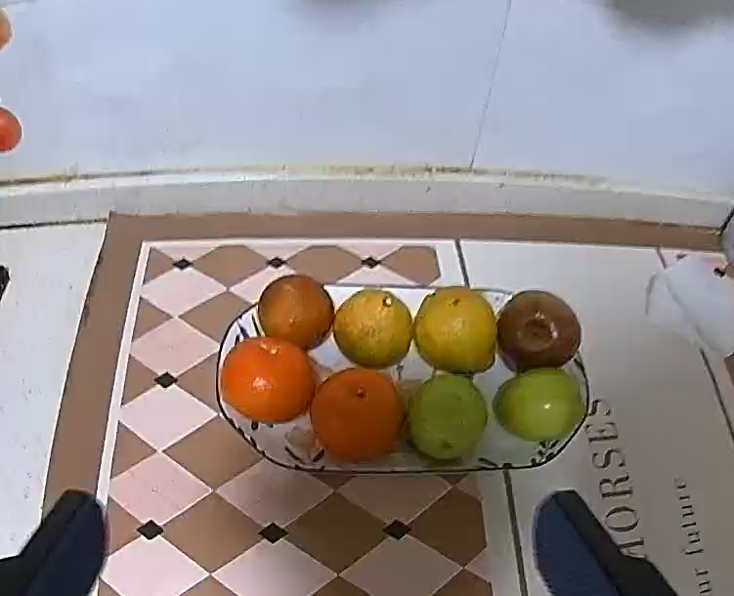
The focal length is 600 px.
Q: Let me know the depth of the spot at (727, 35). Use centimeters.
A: About 43.7 centimeters.
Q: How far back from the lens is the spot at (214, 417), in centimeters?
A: About 42.1 centimeters.
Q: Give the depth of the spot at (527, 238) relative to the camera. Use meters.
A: About 0.572 meters.
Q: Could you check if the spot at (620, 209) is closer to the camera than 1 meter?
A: Yep.
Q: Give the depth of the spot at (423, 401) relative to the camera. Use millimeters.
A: About 382 millimeters.
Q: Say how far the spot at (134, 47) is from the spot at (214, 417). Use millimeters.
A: About 296 millimeters.
